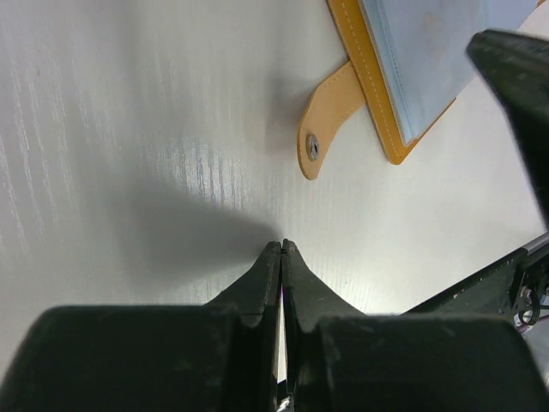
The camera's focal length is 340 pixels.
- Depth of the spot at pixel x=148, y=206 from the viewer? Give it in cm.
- 11.0 cm.
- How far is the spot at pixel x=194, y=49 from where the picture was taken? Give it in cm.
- 10.2 cm.
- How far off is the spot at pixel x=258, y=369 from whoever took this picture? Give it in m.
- 0.055 m.
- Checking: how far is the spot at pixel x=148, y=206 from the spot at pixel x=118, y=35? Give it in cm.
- 5.1 cm.
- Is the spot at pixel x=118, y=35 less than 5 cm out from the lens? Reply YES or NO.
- NO.
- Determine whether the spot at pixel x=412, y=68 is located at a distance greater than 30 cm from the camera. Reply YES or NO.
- NO.
